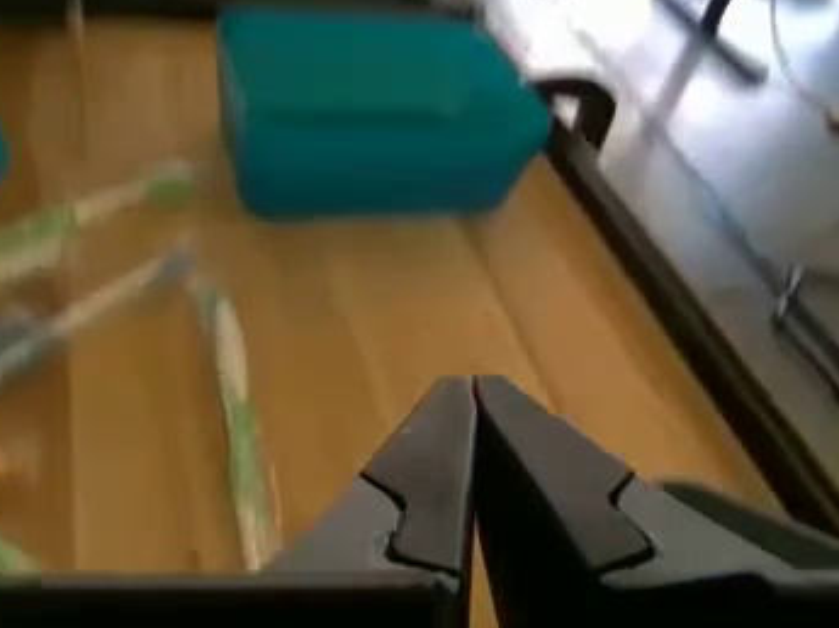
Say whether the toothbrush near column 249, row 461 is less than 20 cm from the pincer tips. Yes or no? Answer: no
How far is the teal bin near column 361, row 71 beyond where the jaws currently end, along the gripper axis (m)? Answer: 0.416 m
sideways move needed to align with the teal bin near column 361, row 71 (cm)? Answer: left: 4.2 cm
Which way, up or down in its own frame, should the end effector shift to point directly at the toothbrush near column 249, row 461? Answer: down
